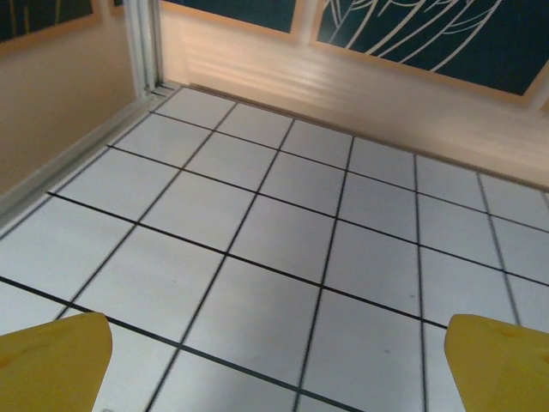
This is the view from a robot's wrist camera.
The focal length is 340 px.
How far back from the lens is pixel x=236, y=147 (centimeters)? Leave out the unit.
47.3
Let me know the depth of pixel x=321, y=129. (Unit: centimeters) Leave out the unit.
54.4
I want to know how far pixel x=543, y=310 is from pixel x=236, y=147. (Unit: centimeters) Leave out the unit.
40.4
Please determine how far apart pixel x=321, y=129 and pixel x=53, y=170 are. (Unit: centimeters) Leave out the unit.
38.2
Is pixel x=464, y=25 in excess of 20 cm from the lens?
Yes
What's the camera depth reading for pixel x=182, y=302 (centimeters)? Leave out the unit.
29.6
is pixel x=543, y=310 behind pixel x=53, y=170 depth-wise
No
